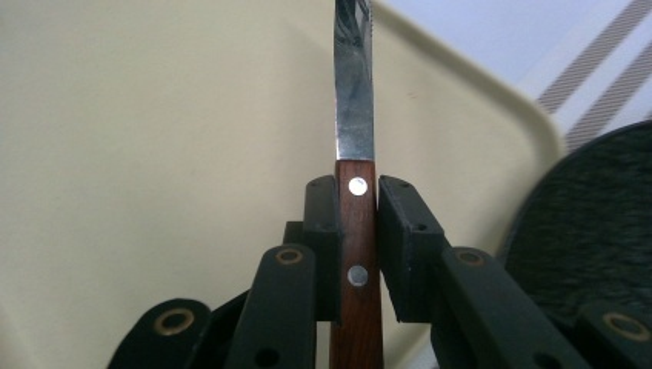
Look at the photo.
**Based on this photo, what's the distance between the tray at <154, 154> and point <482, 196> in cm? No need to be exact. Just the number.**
18

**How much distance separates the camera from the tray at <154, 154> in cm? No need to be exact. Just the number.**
19

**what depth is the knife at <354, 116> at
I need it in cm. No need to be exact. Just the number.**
11

